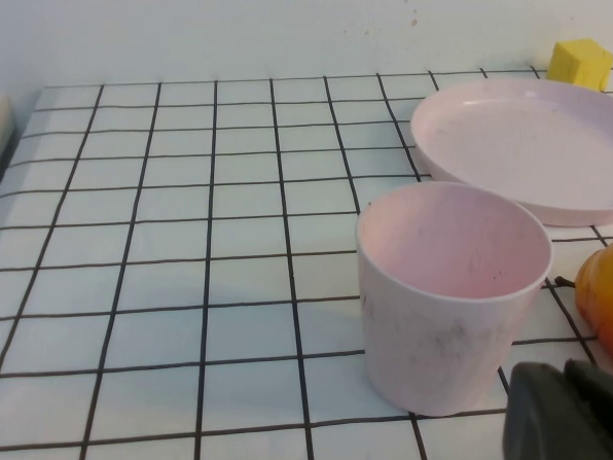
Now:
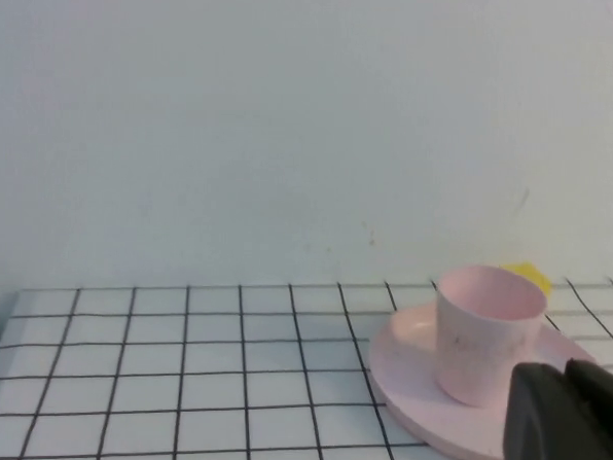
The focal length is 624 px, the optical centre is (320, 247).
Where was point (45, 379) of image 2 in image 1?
[73, 166]
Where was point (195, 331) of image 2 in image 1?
[225, 126]
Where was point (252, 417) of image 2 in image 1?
[289, 194]
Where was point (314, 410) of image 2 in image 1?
[354, 187]
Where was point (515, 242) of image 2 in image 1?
[577, 14]
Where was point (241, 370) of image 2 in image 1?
[275, 155]
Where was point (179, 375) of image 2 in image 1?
[211, 160]
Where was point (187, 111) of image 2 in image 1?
out of view
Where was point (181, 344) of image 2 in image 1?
[211, 136]
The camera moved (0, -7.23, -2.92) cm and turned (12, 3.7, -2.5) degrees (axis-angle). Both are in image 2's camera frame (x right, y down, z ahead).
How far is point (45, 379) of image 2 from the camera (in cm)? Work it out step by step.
Same point in image 1: (73, 166)
Lens distortion: small
Corrected for the turn = (73, 166) rotated by (-12, -3.7, 2.5) degrees = (28, 285)
Disparity in y = 285 - 379 = -94 px
Pixels from centre = 285 - 247 = 38 px
Depth = (focal length · move down - pixels from centre · move ahead) / disparity = (624 · (-7.23) - 38 · (-2.92)) / (-94) = (-4511.52 - (-110.96)) / (-94) = -4400.56 / (-94) = 46.8 cm
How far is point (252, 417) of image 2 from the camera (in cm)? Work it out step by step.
Same point in image 1: (289, 194)
Lens distortion: small
Corrected for the turn = (289, 194) rotated by (-12, -3.7, 2.5) degrees = (248, 323)
Disparity in y = 323 - 417 = -94 px
Pixels from centre = 323 - 247 = 76 px
Depth = (focal length · move down - pixels from centre · move ahead) / disparity = (624 · (-7.23) - 76 · (-2.92)) / (-94) = (-4511.52 - (-221.92)) / (-94) = -4289.6 / (-94) = 45.6 cm
